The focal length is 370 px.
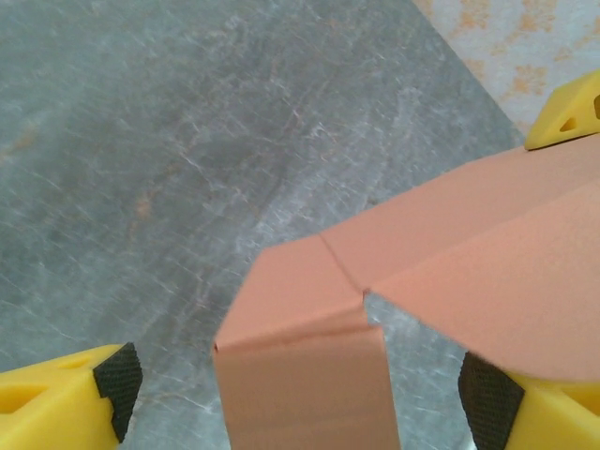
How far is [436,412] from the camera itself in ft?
1.156

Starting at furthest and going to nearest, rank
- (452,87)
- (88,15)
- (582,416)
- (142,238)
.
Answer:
(452,87)
(88,15)
(142,238)
(582,416)

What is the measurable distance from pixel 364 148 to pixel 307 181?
98mm

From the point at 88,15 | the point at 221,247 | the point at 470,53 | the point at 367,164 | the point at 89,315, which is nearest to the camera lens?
the point at 89,315

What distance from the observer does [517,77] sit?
1.948 ft

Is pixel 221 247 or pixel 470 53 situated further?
pixel 470 53

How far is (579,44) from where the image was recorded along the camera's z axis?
523 mm

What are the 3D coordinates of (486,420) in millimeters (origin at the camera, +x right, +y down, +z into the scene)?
(43, 44, 82)

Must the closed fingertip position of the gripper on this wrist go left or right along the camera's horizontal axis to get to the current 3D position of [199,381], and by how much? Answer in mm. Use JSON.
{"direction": "left", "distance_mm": 73}

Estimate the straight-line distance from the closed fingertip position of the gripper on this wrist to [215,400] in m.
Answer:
0.215

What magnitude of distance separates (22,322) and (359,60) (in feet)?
1.513

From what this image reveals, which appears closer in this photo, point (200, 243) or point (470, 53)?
point (200, 243)

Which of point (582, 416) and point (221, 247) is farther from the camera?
point (221, 247)

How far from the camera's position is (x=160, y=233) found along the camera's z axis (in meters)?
0.301

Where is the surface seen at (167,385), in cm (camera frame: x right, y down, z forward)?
(-9.3, 11.6, 26.5)

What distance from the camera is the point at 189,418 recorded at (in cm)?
26.4

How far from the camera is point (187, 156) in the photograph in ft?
1.098

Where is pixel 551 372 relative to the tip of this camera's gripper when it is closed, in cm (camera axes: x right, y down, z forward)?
(5.0, -0.5, -2.0)

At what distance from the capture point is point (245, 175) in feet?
1.160

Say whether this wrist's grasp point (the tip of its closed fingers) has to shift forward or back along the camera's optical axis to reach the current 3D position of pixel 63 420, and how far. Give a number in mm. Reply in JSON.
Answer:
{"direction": "back", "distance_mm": 28}

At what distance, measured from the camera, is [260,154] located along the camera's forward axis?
0.369m

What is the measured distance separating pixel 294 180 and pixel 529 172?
257 millimetres

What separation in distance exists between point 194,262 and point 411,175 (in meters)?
0.285

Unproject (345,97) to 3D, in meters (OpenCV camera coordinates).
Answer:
(0.061, -0.158, 0.452)

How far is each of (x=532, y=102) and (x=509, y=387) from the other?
0.667 m

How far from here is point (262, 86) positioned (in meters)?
0.402

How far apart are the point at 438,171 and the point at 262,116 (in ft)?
0.800
